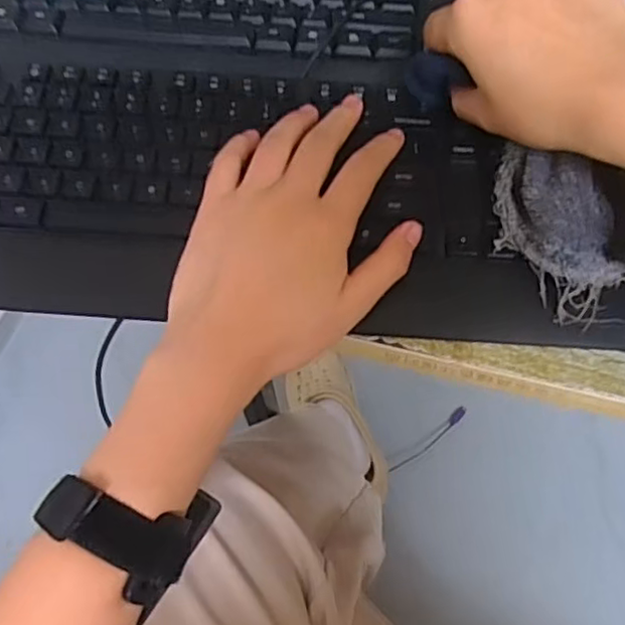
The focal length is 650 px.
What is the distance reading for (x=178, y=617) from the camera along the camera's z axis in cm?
39.2

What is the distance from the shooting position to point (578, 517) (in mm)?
970

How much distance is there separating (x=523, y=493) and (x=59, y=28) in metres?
0.855

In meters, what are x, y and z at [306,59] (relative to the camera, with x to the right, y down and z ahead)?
(-0.002, -0.147, 0.395)

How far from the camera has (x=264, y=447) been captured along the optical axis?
53.6 centimetres

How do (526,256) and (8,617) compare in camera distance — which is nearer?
(8,617)

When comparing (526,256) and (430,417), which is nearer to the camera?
(526,256)

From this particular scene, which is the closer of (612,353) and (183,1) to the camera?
(612,353)

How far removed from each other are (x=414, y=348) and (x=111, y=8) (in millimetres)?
288

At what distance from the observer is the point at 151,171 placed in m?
0.354

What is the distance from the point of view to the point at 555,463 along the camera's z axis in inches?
39.00

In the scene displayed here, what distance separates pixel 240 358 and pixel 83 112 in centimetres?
18.3

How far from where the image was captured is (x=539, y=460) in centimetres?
98.8

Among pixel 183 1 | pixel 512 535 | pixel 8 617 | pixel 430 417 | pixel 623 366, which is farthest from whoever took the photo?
pixel 430 417

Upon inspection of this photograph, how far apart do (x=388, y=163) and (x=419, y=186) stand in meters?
0.021

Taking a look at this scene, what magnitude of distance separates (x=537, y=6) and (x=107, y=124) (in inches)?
8.87

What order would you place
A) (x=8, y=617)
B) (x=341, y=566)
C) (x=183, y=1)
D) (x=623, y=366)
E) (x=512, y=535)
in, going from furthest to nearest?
(x=512, y=535) > (x=341, y=566) > (x=183, y=1) > (x=623, y=366) > (x=8, y=617)

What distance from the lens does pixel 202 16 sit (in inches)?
16.47

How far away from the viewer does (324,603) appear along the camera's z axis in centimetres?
44.1

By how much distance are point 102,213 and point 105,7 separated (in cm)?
16.1

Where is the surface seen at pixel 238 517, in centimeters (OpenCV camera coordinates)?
(-5.1, 14.3, 44.5)

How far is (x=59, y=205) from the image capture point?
344 millimetres

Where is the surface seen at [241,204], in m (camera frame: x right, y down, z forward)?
(-0.032, -0.049, 0.311)
